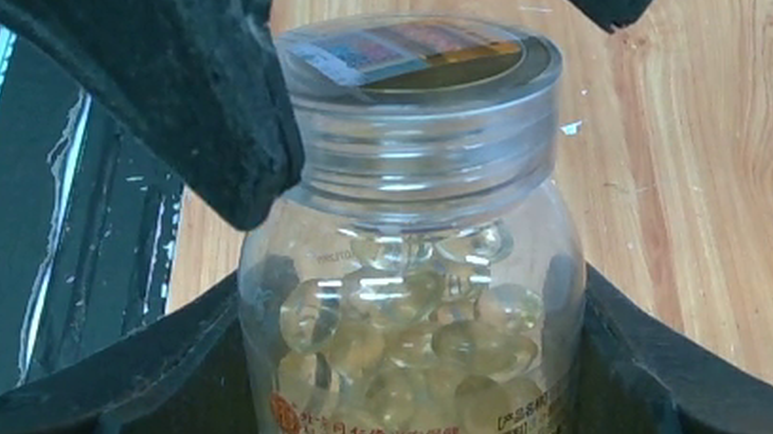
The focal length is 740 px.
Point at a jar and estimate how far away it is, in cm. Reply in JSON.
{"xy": [412, 279], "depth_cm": 8.5}
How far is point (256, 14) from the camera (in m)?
0.061
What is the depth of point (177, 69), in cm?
6.0
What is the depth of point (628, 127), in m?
0.448
